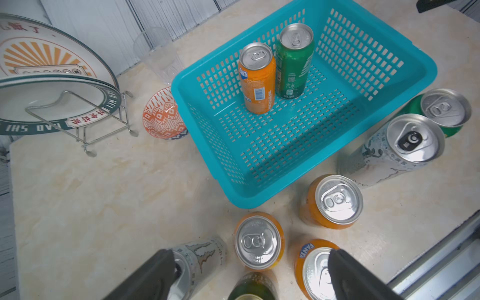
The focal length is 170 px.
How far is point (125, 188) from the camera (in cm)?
36.2
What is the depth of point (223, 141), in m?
0.353
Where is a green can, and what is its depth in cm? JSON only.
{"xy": [295, 45], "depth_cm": 27.0}
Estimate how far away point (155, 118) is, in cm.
37.2
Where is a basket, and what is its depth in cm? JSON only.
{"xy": [370, 70], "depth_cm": 30.3}
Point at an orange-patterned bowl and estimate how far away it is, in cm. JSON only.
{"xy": [164, 124], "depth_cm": 38.3}
